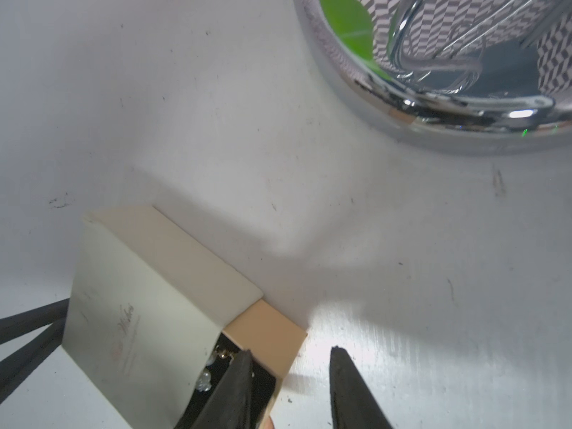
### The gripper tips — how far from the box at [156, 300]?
2.4in.

